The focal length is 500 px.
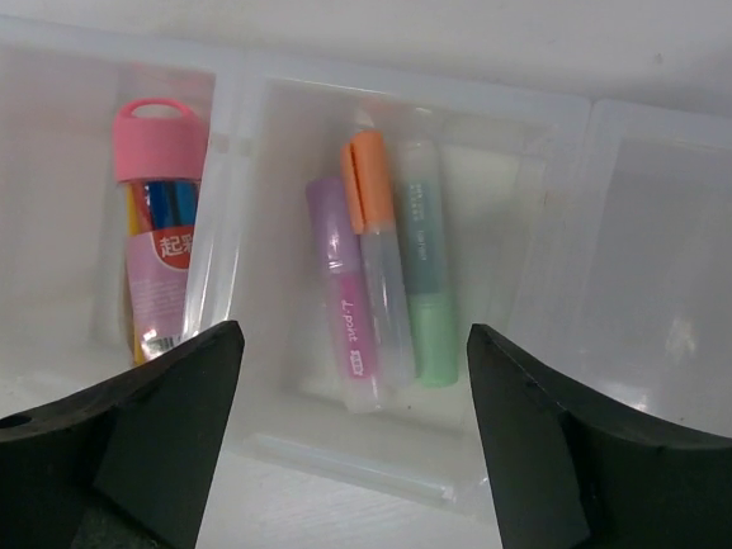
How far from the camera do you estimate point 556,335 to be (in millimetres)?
170

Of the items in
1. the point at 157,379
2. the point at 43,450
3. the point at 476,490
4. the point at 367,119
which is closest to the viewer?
the point at 43,450

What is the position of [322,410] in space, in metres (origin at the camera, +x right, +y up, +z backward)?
(-0.022, -0.070, -0.258)

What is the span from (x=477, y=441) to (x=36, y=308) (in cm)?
22.9

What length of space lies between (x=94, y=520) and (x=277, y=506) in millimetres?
227

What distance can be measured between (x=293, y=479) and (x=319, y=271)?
4.74 inches

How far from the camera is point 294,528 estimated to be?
0.281m

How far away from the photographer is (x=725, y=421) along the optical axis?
0.234 meters

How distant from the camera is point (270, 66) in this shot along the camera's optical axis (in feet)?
0.595

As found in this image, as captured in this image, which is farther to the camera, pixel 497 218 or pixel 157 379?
pixel 497 218

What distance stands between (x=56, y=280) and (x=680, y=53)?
324 millimetres

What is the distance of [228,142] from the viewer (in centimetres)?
18.6

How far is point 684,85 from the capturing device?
0.732 ft

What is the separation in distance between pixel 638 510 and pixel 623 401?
21.3 cm

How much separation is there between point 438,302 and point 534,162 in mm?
86

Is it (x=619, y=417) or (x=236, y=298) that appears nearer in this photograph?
(x=619, y=417)

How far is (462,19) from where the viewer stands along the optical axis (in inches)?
9.39

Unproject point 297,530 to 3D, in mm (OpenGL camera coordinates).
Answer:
(-39, -145, -281)

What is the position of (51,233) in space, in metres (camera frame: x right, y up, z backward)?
(-0.158, 0.020, -0.250)

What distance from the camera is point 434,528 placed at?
0.875ft

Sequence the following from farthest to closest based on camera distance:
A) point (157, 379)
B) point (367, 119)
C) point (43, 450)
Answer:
point (367, 119) → point (157, 379) → point (43, 450)

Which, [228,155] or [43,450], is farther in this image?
[228,155]

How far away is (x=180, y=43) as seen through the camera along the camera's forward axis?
0.618 feet
